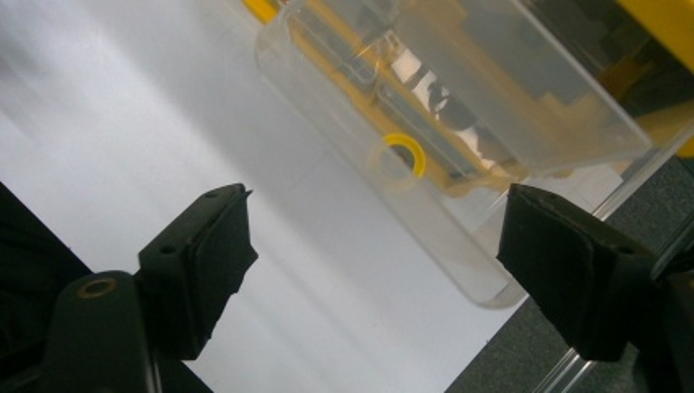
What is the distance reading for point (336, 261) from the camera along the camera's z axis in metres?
0.399

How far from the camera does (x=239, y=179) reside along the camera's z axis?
0.398 m

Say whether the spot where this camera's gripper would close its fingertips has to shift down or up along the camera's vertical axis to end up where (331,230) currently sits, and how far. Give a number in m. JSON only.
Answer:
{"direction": "down", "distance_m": 0.032}

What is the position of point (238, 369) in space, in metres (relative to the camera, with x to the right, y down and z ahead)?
(-0.117, 0.188, 0.384)

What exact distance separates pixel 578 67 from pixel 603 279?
85 millimetres

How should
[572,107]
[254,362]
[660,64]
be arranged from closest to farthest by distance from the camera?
[572,107] < [660,64] < [254,362]

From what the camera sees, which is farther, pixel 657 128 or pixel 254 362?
pixel 254 362

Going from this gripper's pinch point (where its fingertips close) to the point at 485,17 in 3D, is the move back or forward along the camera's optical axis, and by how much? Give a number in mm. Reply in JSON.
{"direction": "forward", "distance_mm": 29}

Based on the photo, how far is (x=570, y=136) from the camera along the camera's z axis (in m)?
0.147

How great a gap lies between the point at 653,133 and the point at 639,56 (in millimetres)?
91

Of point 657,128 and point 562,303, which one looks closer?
point 562,303

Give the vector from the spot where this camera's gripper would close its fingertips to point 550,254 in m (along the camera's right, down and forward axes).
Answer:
(0.038, 0.007, -0.031)

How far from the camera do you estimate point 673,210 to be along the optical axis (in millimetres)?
1159

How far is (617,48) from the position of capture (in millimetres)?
204

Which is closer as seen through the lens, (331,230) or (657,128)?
(657,128)

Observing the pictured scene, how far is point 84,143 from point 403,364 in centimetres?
43.0

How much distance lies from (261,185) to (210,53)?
0.535 ft

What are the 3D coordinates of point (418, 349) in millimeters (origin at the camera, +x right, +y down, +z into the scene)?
(81, 172, 398)

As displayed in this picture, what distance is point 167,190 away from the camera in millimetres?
391

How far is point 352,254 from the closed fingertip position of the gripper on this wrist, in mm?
295

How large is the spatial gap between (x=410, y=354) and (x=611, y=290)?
369 millimetres

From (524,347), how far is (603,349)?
124.5 cm

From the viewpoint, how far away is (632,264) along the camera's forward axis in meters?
0.063

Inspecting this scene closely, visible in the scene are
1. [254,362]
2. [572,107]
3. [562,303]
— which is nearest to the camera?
[562,303]

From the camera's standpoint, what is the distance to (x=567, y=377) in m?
1.124

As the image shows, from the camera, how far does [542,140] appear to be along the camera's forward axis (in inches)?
6.57

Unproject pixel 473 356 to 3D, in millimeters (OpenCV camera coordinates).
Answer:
(145, 182, 402)
